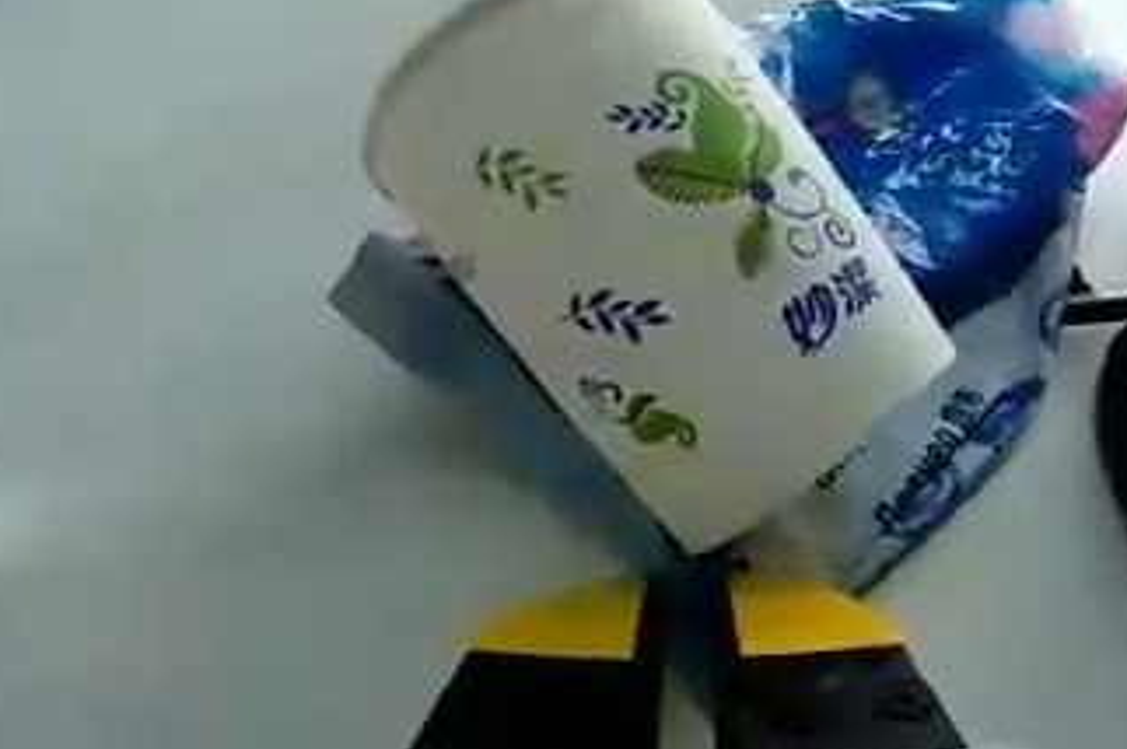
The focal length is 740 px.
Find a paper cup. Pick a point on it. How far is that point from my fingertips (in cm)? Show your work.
Where the fingertips would meet: pixel (648, 552), depth ≈ 12.4 cm
Paper cup: pixel (579, 138), depth ≈ 9.8 cm
Forward = object depth - fingertip depth = 9.8 - 12.4 = -2.6 cm
Right of the fingertips ≈ -0.9 cm
Down from the fingertips ≈ -6.8 cm
Distance = √(forward² + right² + down²) = √((-2.6)² + (-0.9)² + (-6.8)²) = 7.3 cm
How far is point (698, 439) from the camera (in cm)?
10.3
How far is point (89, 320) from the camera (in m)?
0.152
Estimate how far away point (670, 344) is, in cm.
10.1
